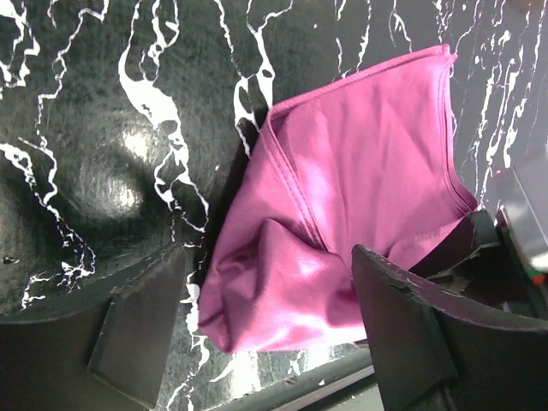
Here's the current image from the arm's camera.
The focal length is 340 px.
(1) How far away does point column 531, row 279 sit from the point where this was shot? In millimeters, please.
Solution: Approximately 154 mm.
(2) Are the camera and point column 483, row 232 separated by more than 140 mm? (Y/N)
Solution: Y
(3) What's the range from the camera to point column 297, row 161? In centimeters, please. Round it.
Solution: The camera is 19 cm from point column 297, row 161.
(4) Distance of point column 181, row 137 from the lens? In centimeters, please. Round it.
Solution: It's about 16 cm away.
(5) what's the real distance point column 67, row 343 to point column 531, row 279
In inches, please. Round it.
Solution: 7 in or so.
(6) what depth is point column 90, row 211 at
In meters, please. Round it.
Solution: It's roughly 0.14 m from the lens.
